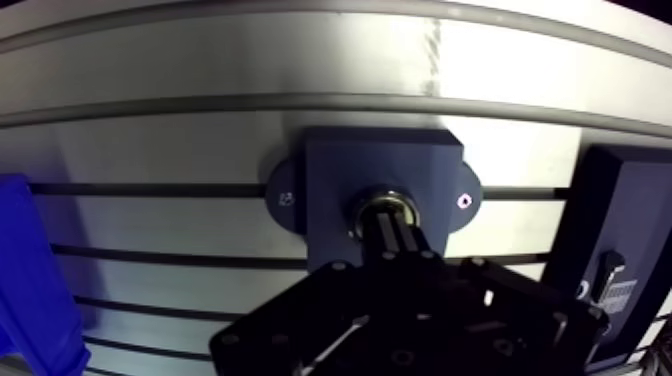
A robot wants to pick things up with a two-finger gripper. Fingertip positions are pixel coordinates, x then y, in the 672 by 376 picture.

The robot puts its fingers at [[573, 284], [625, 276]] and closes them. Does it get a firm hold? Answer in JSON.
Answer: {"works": true}

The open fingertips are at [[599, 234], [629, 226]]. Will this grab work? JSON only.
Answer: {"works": false, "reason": "misses"}

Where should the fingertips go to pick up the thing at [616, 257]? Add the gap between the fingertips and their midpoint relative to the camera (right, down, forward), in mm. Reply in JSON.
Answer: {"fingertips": [[582, 265], [626, 265]], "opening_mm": 51, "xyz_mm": [212, 55, 225]}

